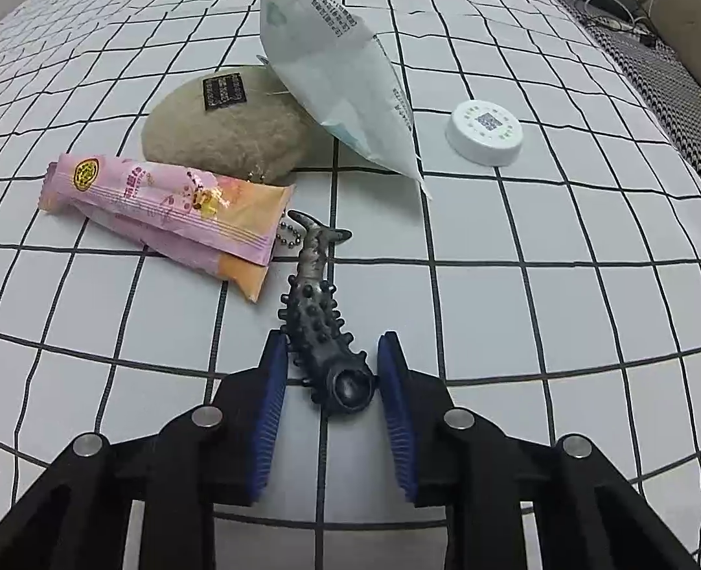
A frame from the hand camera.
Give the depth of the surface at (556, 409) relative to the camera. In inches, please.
4.8 in
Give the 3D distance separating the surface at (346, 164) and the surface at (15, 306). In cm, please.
16.8 cm
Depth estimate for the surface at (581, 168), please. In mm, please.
181 mm
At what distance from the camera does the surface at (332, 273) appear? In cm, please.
14.7 cm
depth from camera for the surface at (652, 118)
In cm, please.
21.4 cm
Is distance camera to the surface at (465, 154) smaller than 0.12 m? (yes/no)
No
